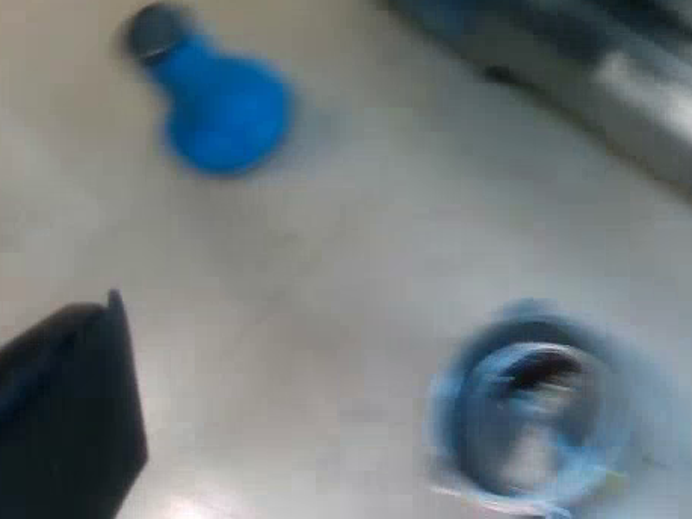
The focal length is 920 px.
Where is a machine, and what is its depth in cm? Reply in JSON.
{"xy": [688, 118], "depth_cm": 29.4}
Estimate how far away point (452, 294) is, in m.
0.335
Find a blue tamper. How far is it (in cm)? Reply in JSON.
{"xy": [212, 103], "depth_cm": 34.5}
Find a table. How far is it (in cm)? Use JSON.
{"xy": [355, 247], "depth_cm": 34.8}
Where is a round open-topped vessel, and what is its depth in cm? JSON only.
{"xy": [529, 421], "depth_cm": 29.8}
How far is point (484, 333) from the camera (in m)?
0.292
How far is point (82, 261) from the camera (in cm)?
36.4
